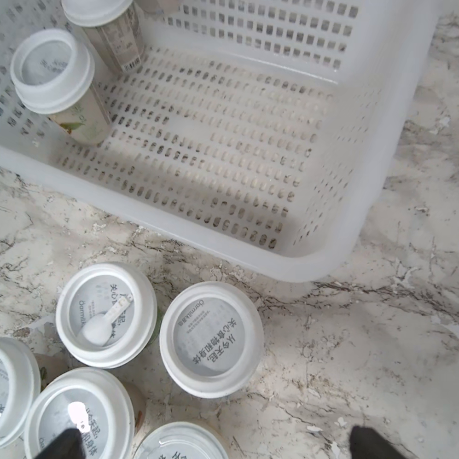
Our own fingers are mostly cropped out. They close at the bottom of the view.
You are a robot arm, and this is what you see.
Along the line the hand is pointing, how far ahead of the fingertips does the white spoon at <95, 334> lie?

Approx. 11 cm

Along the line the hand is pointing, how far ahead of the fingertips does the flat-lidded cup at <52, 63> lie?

Approx. 25 cm

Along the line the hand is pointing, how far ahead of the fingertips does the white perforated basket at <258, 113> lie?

Approx. 29 cm

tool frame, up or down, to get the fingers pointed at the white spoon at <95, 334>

Down

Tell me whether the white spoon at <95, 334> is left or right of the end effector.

Left

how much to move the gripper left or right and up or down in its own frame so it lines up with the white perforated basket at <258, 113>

5 cm right / 8 cm up

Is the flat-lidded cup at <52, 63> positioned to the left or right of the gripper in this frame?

Left

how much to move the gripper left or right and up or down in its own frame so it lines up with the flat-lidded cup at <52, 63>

14 cm left / 12 cm up

